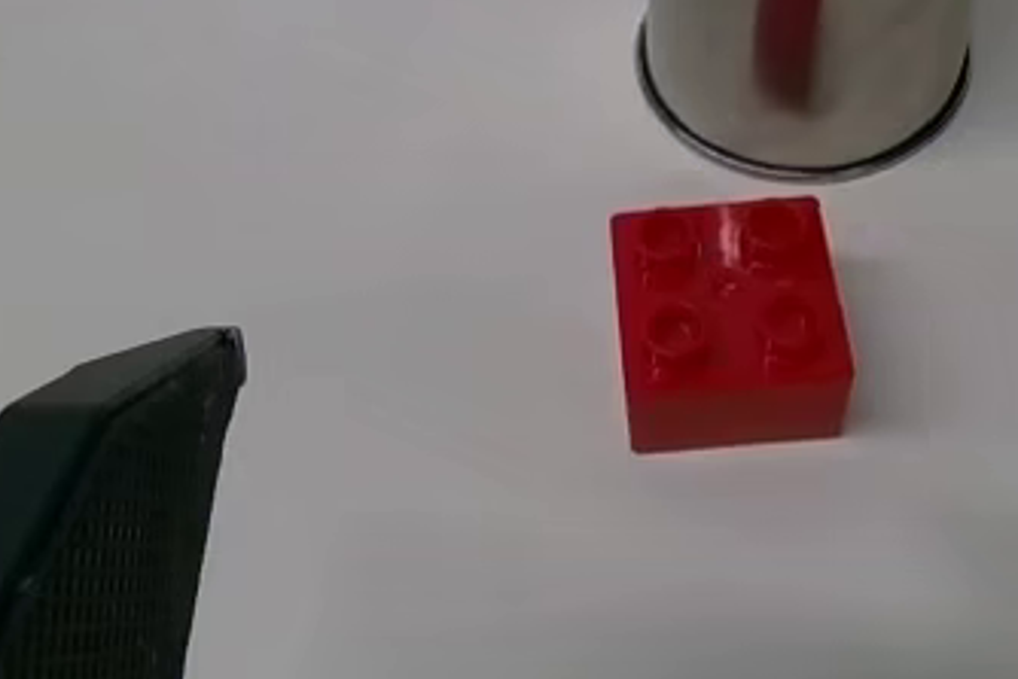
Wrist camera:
**Estimate how far from the lens the block is. Answer in mm.**
170 mm

**gripper aperture needed for the block in mm?**
31 mm

